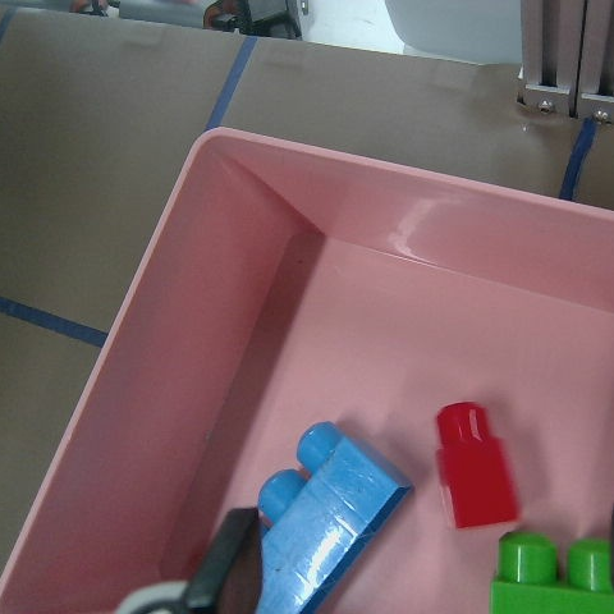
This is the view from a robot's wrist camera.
Find the offset of the box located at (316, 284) from the fingertip point, expressed in the gripper frame. Roughly is fine. 6 centimetres to the left / 5 centimetres up / 21 centimetres forward
